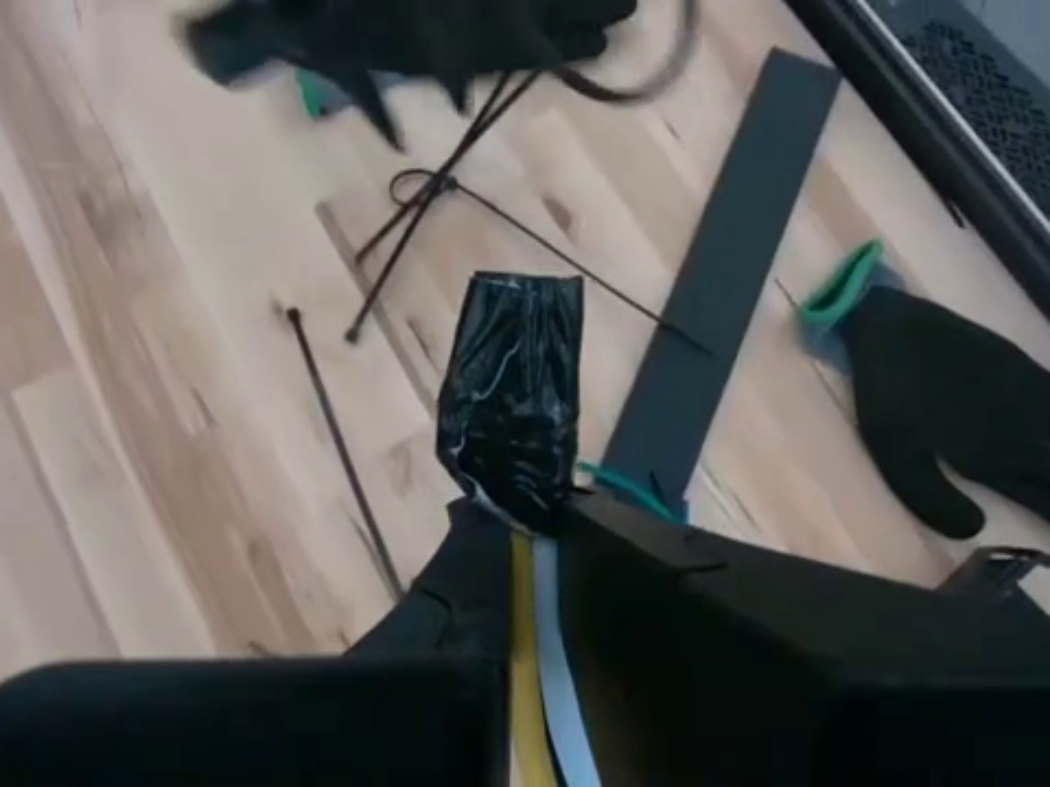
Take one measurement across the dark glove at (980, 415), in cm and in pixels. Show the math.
Physical span: about 11.3 cm
Opposite edges: (906, 505), (1030, 357)
Apparent span = sqrt((1030 - 906)^2 + (505 - 357)^2) = 193 px
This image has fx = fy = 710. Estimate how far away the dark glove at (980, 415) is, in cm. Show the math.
Depth = focal length * physical span / apparent span = 710 * 11.3 / 193 = 41.6 cm
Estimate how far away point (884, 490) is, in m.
0.409
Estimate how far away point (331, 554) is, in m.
0.413
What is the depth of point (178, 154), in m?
0.475
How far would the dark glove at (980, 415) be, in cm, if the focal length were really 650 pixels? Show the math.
Depth = focal length * physical span / apparent span = 650 * 11.3 / 193 = 38.1 cm
